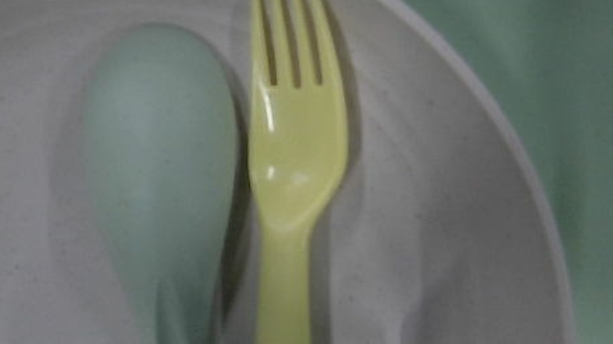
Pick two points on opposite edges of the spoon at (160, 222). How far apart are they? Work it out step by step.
True size: about 3.2 cm
Edge pixels: (98, 227), (227, 217)
Apparent size = sqrt((227 - 98)^2 + (227 - 217)^2) = 129 px
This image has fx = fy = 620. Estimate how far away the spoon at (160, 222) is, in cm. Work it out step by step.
Distance = focal length * true size / apparent size = 620 * 3.2 / 129 = 15.4 cm
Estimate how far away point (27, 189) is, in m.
0.159
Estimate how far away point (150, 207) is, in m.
0.146
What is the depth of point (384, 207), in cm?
15.7
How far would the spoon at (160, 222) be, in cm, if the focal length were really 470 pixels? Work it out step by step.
Distance = focal length * true size / apparent size = 470 * 3.2 / 129 = 11.7 cm
